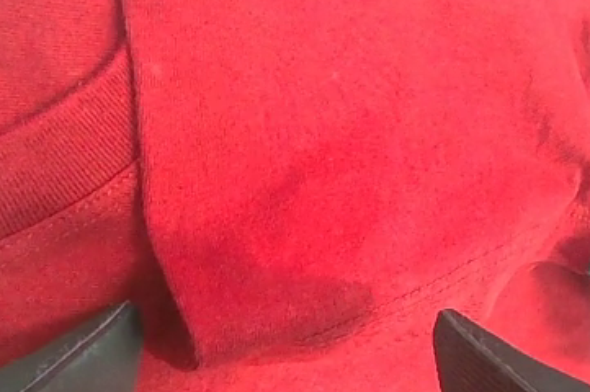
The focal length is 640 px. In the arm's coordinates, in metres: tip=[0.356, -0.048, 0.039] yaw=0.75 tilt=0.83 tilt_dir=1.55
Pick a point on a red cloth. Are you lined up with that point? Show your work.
Red cloth: pixel (295, 98)
Going straight down, the gripper lands at: (278, 318)
Gap right in the image ≈ 0.016 m
Gap up in the image ≈ 0.048 m
Image right, in the arm's axes = (cos(yaw), sin(yaw)) = (cos(0.75), sin(0.75)) = (0.732, 0.682)
Image up, in the arm's axes = (-sin(yaw), cos(yaw)) = (-0.682, 0.732)
Move = gap right × image right + gap up × image up = 0.016 × (0.732, 0.682) + 0.048 × (-0.682, 0.732) = (-0.021, 0.046) m
New position = tip + move = (0.356, -0.048) + (-0.021, 0.046) = (0.335, -0.002) m
Distance to move = √((-0.021)² + 0.046²) = 0.051 m
Lined up (within 0.02 m)? 0.051 ≥ 0.02, so no
